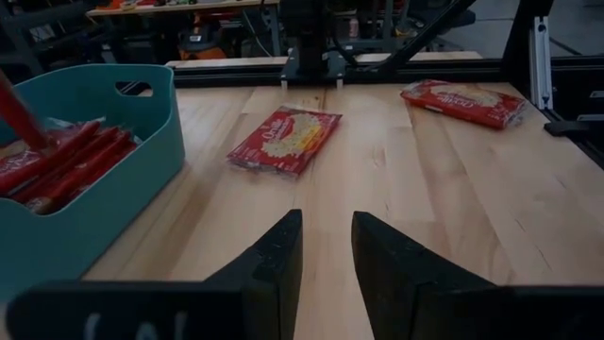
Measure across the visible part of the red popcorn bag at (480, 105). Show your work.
True size ~ 17.4 cm
Edges: (406, 87), (521, 116)
Apparent size = sqrt((521 - 406)**2 + (116 - 87)**2) = 119 px
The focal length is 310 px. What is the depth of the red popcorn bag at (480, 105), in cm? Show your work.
Distance = focal length * true size / apparent size = 310 * 17.4 / 119 = 45.3 cm
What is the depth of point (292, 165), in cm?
37.3
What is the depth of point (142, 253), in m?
0.29
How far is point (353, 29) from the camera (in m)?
3.09
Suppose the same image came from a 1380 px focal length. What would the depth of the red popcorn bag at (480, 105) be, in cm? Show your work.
Distance = focal length * true size / apparent size = 1380 * 17.4 / 119 = 201.8 cm
